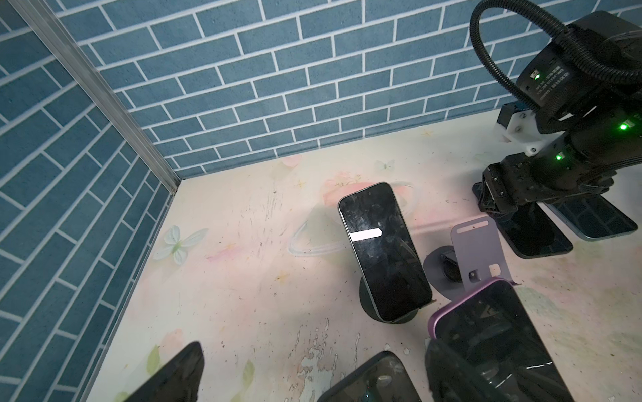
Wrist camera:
If this photo were flipped vertically, would the purple phone @ <482, 324> appear on the left or right side of the gripper?
Right
Suppose the purple phone @ <482, 324> and the dark phone @ <395, 281> were shifted, keeping their distances from the camera, so it looked straight through both. Which would be at the back, the dark phone @ <395, 281> or the purple phone @ <482, 324>?
The dark phone
